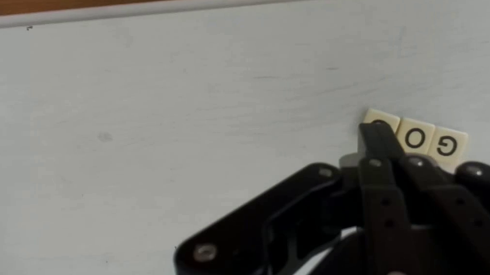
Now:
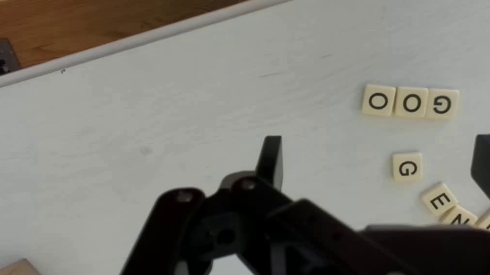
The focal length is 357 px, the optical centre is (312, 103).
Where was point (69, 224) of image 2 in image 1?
out of view
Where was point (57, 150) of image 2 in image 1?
[1, 118]
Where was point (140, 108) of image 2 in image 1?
[110, 86]
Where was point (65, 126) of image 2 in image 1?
[18, 91]
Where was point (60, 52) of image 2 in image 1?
hidden
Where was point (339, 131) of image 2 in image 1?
[329, 155]
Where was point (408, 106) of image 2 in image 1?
[411, 140]
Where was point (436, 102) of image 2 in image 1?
[441, 142]
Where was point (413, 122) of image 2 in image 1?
hidden
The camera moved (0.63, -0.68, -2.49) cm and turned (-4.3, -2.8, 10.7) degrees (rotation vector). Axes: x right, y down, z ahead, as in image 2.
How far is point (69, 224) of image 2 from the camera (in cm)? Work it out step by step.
In image 1: out of view, so can't triangulate
Depth ~ 25.6 cm
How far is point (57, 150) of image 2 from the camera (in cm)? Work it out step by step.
In image 1: (1, 118)
Lens distortion: small
Corrected for the turn = (1, 118) rotated by (4.3, 2.8, -10.7) degrees = (37, 145)
Disparity in x = 37 - 57 = -20 px
Pixels from centre = 37 - 312 = -275 px
Depth = (focal length * move right - pixels from centre * move ahead) / disparity = (357 * 0.63 - (-275) * (-2.49)) / (-20) = (224.91 - 684.75) / (-20) = -459.84 / (-20) = 23.0 cm
